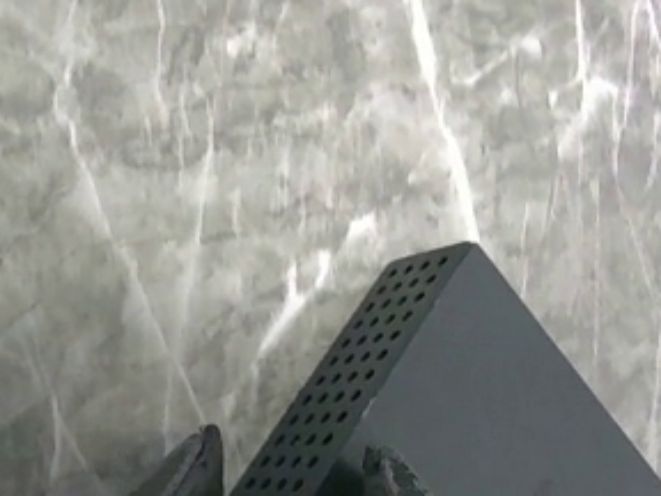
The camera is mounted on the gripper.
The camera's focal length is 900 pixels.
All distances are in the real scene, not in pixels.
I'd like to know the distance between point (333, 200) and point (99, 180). around 0.051 meters
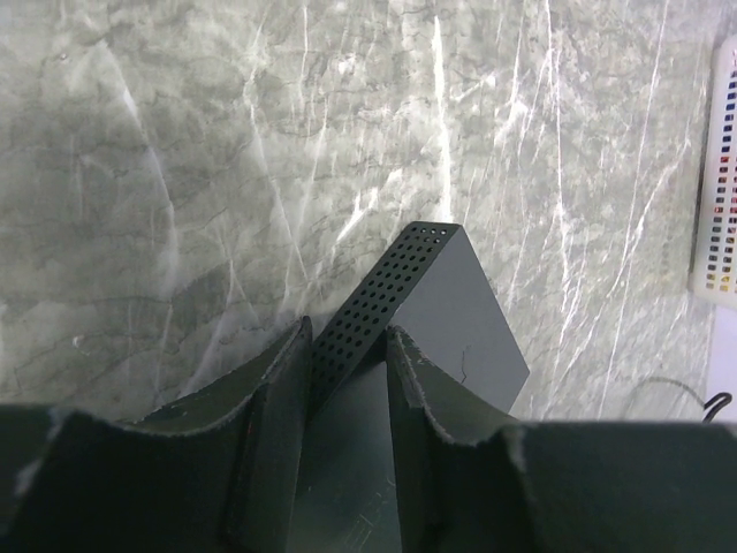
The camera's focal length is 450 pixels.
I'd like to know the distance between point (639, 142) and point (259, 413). around 0.386 meters
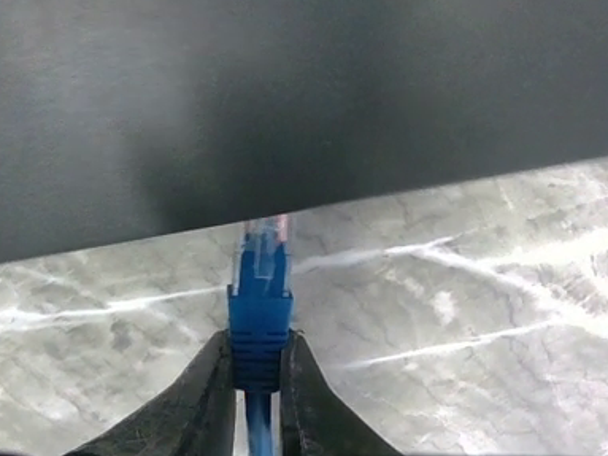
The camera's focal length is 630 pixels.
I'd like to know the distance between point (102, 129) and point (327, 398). around 0.058 meters
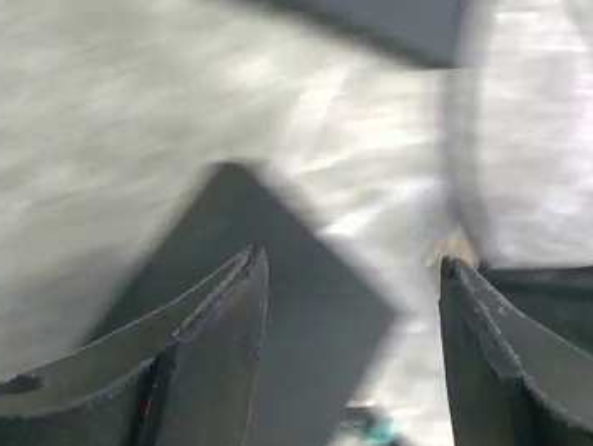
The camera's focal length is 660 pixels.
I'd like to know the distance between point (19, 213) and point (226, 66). around 0.086 meters
